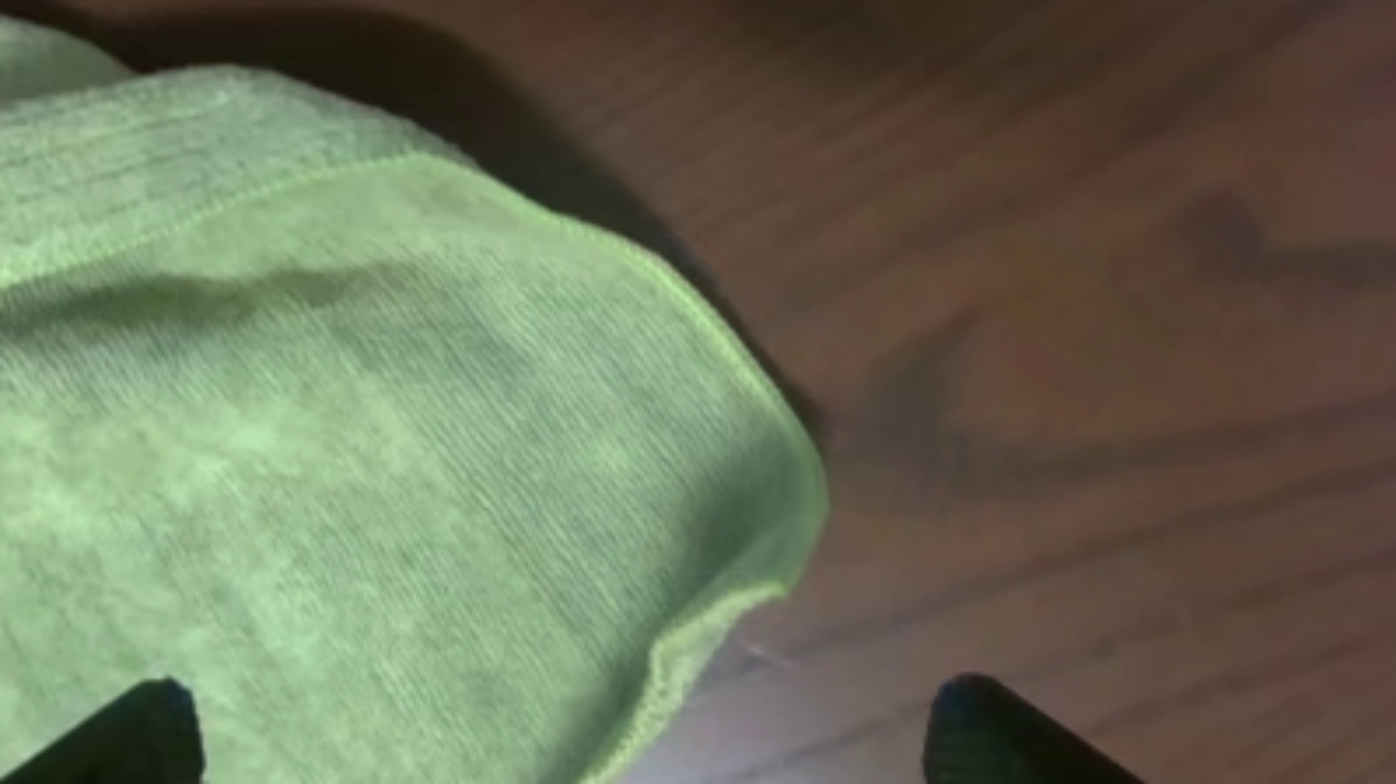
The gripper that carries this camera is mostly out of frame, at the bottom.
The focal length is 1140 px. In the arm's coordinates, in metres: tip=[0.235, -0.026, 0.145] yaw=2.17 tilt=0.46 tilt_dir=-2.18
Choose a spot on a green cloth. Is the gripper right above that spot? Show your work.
Green cloth: at (89, 386)
Where the gripper would land: (673, 515)
Error right in the image ≈ -0.126 m
Error up in the image ≈ 0.027 m
Image right, in the arm's axes = (cos(yaw), sin(yaw)) = (cos(2.17), sin(2.17)) = (-0.564, 0.826)
Image up, in the arm's axes = (-sin(yaw), cos(yaw)) = (-0.826, -0.564)
Move = error right * image right + error up * image up = -0.126 * (-0.564, 0.826) + 0.027 * (-0.826, -0.564) = (0.049, -0.119) m
Target = tip + move = (0.235, -0.026) + (0.049, -0.119) = (0.284, -0.145) m
Distance to move = sqrt(0.049^2 + (-0.119)^2) = 0.129 m
Lined up (within 0.02 m)? 0.129 >= 0.02, so no
